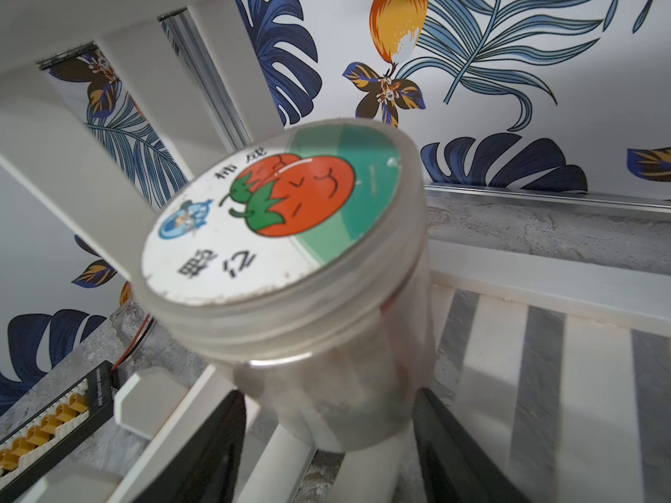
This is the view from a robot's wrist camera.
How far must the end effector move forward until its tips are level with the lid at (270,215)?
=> Around 0.007 m to go.
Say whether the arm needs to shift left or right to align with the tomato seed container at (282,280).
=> Left, as far as I can tell.
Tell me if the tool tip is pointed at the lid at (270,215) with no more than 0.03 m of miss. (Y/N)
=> N
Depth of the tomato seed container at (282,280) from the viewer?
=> Around 0.058 m.
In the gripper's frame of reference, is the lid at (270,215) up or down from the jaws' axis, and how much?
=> Move the gripper 0.061 m up.
